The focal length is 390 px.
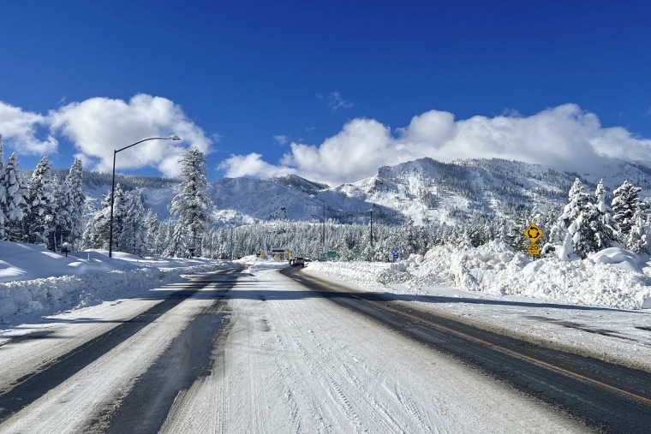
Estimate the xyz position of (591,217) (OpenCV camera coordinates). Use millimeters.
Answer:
(20556, 66, 30297)

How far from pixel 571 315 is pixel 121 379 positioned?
11.0 m

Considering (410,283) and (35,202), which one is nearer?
(410,283)

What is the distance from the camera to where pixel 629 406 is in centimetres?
423

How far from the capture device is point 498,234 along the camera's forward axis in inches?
2638

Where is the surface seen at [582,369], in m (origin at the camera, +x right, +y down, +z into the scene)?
(3.68, 2.19, 5.62)

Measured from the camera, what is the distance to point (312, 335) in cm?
787

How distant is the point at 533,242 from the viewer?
18.2 metres

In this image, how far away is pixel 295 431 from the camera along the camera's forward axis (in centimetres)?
359

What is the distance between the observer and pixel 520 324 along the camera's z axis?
9.31 meters

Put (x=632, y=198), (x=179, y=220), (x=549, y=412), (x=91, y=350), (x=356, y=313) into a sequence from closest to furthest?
(x=549, y=412)
(x=91, y=350)
(x=356, y=313)
(x=632, y=198)
(x=179, y=220)

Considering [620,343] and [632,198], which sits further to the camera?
[632,198]

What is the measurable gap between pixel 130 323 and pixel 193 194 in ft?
142

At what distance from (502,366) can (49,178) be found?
6451cm

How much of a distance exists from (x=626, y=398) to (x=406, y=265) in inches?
909

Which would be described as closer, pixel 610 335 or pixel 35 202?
pixel 610 335

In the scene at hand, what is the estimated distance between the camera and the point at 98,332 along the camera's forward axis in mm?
8008

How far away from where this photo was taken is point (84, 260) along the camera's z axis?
21.4 m

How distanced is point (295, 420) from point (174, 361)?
289 cm

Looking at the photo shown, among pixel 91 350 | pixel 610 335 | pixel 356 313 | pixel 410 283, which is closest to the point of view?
pixel 91 350

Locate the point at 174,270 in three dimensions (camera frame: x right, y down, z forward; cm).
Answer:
(-1188, 424, 3081)

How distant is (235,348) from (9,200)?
48.7m

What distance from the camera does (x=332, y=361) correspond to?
19.4ft
